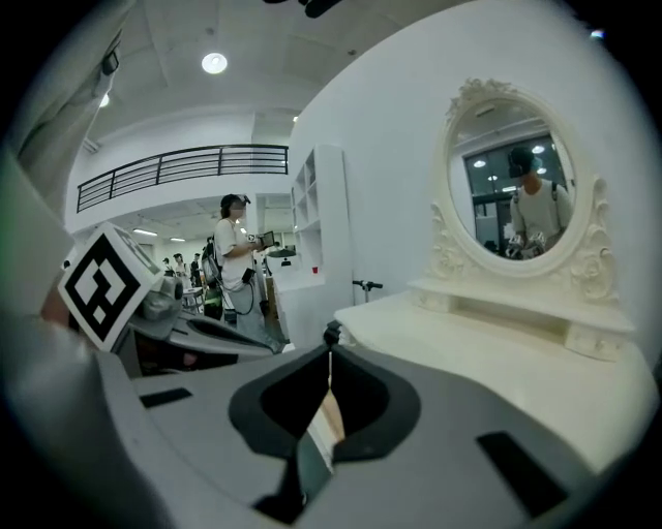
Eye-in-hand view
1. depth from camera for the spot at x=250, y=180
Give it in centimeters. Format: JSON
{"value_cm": 261}
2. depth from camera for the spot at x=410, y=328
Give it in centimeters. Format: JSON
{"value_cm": 42}
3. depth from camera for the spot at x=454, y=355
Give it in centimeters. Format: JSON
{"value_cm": 27}
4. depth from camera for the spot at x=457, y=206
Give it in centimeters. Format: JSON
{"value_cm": 48}
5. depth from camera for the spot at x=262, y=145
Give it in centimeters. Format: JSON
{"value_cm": 265}
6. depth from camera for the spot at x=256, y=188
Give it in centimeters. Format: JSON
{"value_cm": 267}
